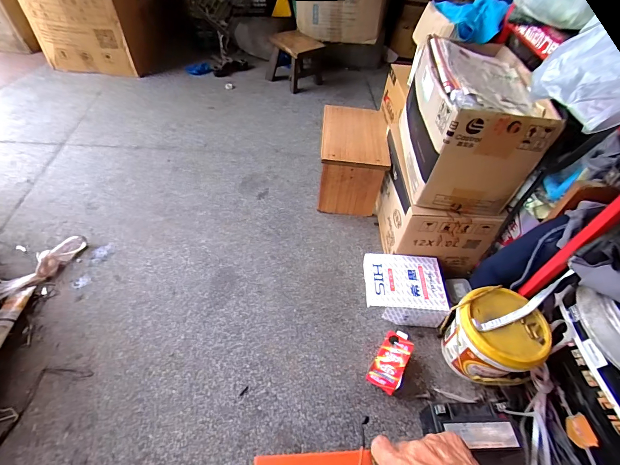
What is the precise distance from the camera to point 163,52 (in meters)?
1.673

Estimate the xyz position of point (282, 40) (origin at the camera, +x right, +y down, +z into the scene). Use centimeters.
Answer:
(-12.3, -85.1, 147.0)

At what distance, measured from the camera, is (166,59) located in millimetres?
1699

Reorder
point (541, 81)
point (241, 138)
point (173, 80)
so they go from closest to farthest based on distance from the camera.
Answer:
point (541, 81) < point (241, 138) < point (173, 80)

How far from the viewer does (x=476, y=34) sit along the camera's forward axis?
814mm

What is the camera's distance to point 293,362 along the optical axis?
0.761 meters

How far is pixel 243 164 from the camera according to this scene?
46.27 inches

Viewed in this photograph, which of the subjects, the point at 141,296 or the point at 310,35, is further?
the point at 310,35

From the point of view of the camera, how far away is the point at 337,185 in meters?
0.986

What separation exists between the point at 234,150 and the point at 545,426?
116.8cm

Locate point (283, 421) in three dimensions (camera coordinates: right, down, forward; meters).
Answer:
(-0.054, 0.391, 0.682)

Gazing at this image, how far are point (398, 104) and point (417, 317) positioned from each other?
73.7 cm

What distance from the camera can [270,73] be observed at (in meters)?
1.539

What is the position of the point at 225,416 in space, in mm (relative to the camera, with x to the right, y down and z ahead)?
(-174, 378, 679)

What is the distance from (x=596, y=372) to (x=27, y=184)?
1546 mm

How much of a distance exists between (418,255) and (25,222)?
1113mm

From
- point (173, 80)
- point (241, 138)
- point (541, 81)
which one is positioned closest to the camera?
point (541, 81)

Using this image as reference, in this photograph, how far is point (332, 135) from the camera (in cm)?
97.5

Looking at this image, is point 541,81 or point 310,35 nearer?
point 541,81

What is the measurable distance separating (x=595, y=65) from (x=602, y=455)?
665mm

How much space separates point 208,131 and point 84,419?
3.287 feet

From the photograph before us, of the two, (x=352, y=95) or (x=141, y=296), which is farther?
(x=352, y=95)

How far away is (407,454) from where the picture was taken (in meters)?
0.296
